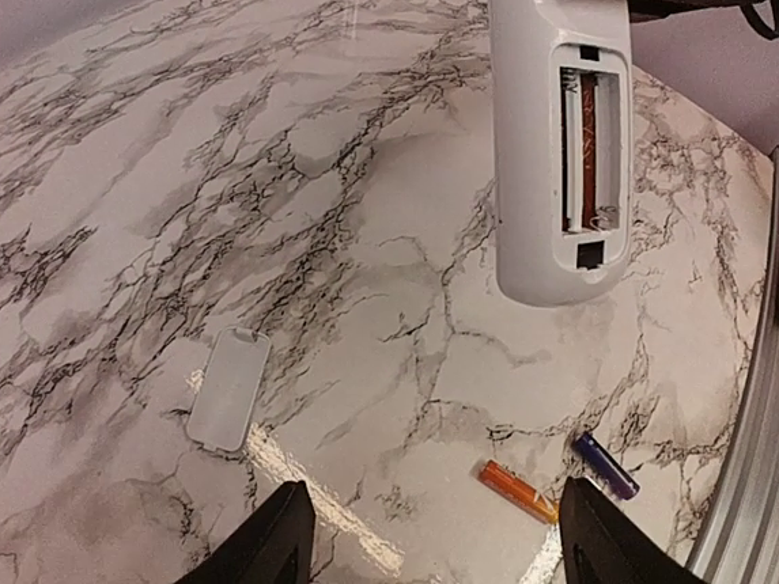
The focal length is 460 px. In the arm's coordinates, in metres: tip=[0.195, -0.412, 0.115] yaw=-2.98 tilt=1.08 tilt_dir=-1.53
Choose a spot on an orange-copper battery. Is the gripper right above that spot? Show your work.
Orange-copper battery: at (494, 476)
Spot straight below the gripper: (388, 534)
Gap right in the picture ≈ 0.046 m
Gap up in the picture ≈ 0.026 m
Picture right, in the arm's axes = (cos(yaw), sin(yaw)) = (cos(-2.98), sin(-2.98)) = (-0.987, -0.161)
Picture up, in the arm's axes = (-sin(yaw), cos(yaw)) = (0.161, -0.987)
Move = gap right * picture right + gap up * picture up = 0.046 * (-0.987, -0.161) + 0.026 * (0.161, -0.987) = (-0.041, -0.033) m
New position = tip + move = (0.195, -0.412) + (-0.041, -0.033) = (0.154, -0.445) m
Length of the move = sqrt((-0.041)^2 + (-0.033)^2) = 0.053 m
Lined up (within 0.02 m)? 0.053 >= 0.02, so no
